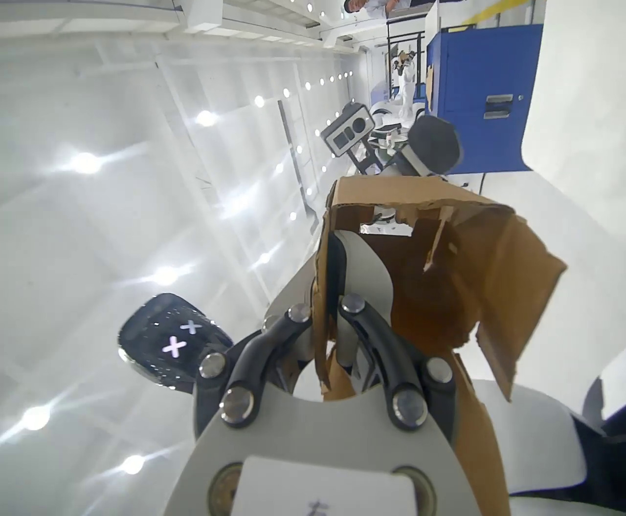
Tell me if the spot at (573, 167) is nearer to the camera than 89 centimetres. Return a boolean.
true

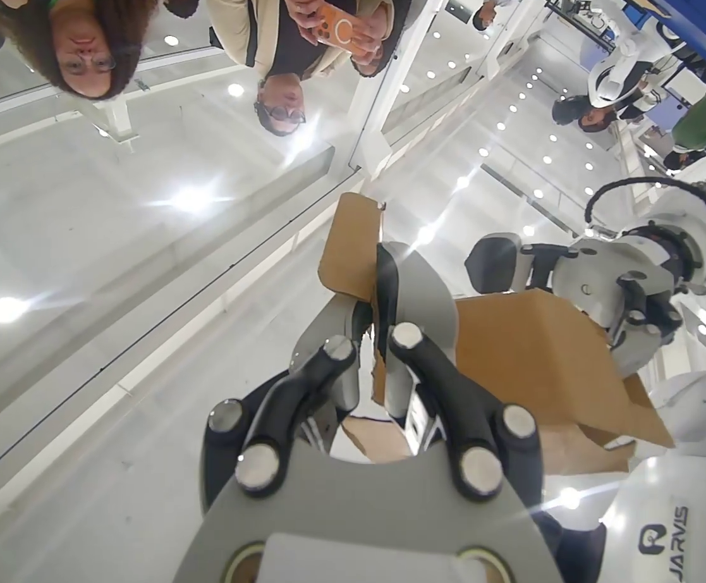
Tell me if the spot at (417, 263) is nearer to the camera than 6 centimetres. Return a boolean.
false

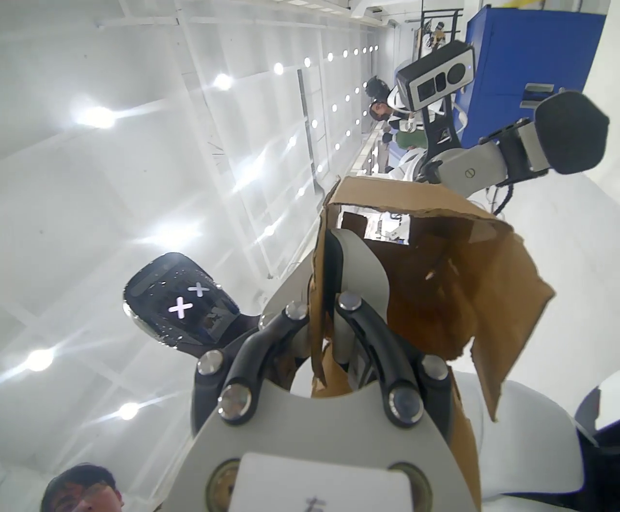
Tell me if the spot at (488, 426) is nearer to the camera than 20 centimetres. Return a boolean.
false

